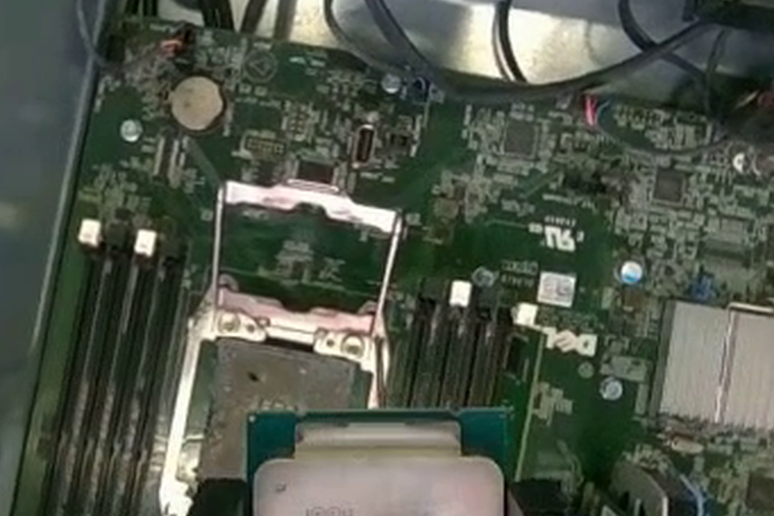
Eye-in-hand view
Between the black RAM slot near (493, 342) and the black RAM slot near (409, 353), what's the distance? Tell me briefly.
Best guess: 3 centimeters.
